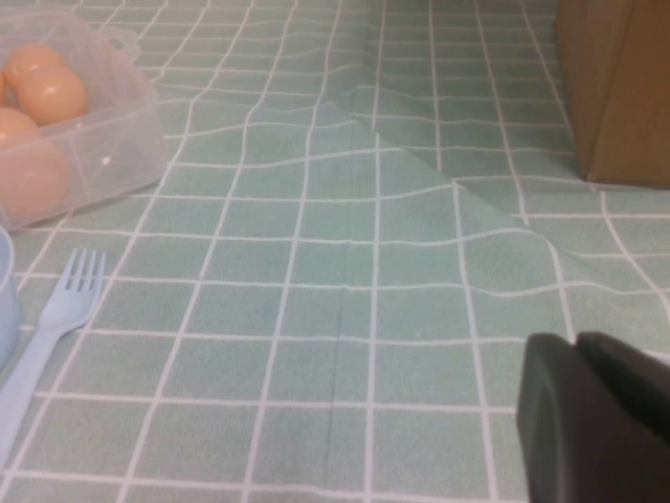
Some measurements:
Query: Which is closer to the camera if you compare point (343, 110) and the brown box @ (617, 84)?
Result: the brown box @ (617, 84)
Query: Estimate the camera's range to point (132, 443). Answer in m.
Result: 0.26 m
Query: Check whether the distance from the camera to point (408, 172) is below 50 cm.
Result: yes
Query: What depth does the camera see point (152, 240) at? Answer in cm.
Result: 37 cm
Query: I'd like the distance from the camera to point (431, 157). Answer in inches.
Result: 17 in
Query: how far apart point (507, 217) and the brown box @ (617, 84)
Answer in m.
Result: 0.10 m
